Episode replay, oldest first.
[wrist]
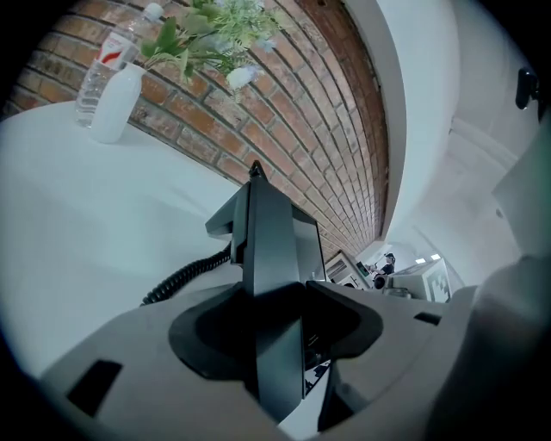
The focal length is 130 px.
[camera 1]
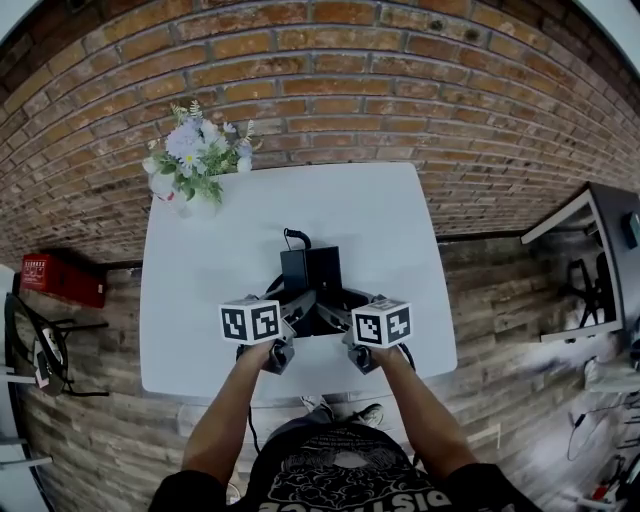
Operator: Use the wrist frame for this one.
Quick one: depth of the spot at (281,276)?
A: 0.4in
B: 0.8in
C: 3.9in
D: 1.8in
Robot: C: 3.9in
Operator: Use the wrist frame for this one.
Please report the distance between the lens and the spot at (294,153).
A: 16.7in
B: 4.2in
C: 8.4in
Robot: A: 16.7in
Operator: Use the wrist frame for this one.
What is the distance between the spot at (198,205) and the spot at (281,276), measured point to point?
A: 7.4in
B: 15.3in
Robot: A: 7.4in
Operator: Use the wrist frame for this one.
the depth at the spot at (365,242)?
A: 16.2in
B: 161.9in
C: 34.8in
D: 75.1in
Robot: D: 75.1in
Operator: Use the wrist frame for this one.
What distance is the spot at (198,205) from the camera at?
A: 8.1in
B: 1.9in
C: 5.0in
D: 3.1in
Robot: A: 8.1in
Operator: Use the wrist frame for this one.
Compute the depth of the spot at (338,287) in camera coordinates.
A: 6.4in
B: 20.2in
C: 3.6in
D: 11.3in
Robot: C: 3.6in
